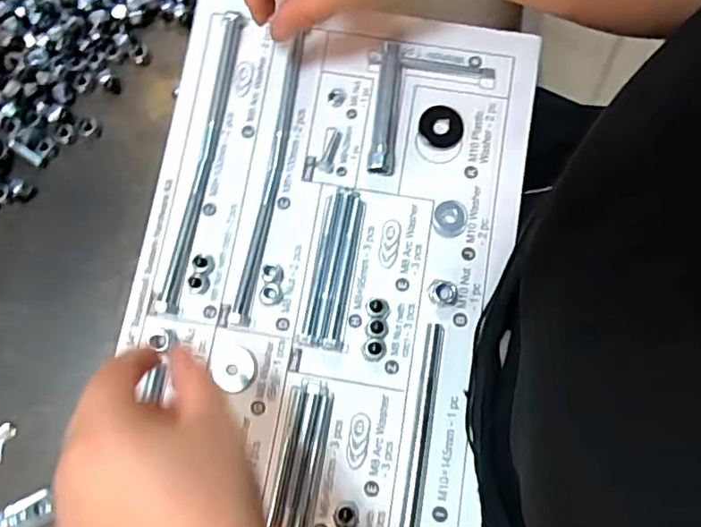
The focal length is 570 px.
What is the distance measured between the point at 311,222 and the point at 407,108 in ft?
0.34

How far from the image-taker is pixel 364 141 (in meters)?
0.39

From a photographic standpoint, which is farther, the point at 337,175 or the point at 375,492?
the point at 337,175

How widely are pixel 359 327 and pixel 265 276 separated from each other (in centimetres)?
7.0

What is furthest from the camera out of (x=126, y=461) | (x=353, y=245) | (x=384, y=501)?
(x=353, y=245)

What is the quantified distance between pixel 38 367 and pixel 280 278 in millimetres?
167

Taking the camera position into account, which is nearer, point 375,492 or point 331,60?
point 375,492

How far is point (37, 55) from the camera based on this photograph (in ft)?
1.29

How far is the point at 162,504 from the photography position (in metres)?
0.20

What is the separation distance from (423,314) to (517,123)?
14.5cm

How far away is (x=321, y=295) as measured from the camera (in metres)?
0.37

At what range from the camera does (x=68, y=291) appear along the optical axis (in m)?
0.37

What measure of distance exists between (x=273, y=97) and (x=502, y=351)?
8.99 inches

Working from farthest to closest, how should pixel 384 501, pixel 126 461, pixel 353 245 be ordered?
pixel 353 245 > pixel 384 501 > pixel 126 461

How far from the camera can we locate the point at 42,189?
0.39 m

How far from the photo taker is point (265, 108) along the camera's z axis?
0.39 metres

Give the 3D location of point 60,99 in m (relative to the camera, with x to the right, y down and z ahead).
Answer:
(-0.207, -0.117, 0.399)

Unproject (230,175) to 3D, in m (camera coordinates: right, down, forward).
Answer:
(-0.082, -0.060, 0.384)

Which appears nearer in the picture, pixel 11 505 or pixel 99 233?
pixel 11 505

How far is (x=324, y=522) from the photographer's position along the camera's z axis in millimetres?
332

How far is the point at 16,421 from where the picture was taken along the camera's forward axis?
1.146ft

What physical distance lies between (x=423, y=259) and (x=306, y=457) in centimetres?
14.5

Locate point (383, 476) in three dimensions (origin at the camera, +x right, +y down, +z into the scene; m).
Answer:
(0.020, 0.128, 0.340)
